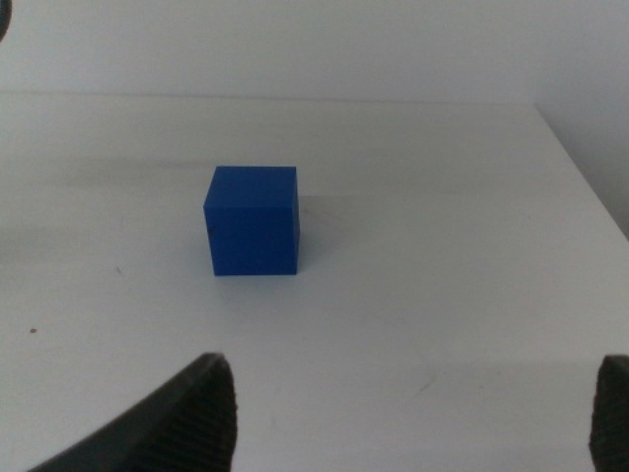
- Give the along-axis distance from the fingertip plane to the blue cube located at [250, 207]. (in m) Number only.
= 0.236
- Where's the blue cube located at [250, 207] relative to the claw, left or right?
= left
